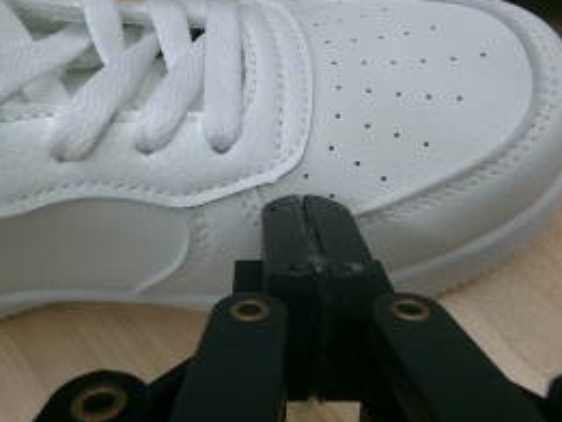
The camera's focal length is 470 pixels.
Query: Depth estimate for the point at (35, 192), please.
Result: Around 9.8 cm.
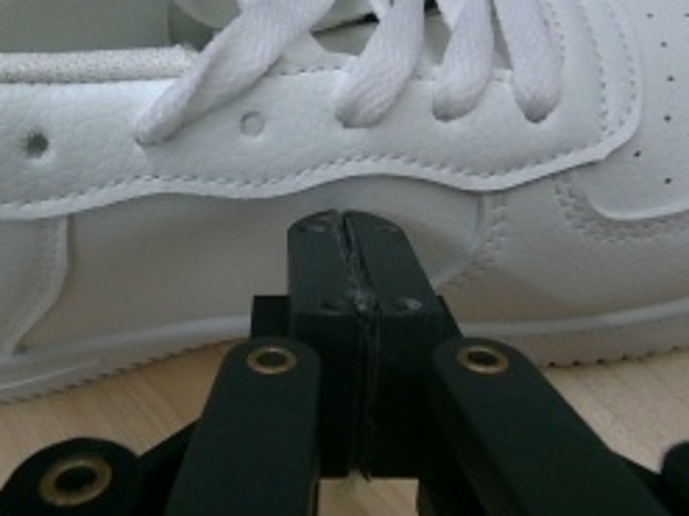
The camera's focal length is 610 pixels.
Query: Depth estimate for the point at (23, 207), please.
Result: Around 9.2 cm.
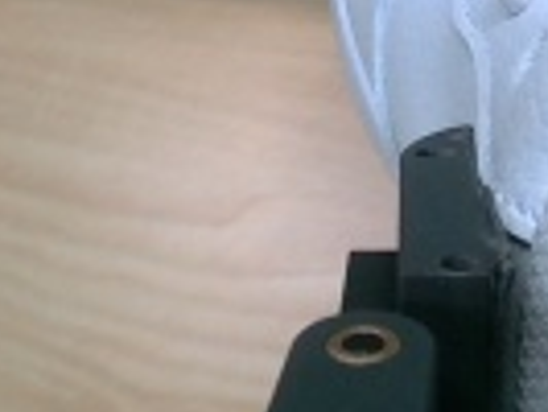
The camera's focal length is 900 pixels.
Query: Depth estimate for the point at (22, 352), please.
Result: Around 29.4 cm.
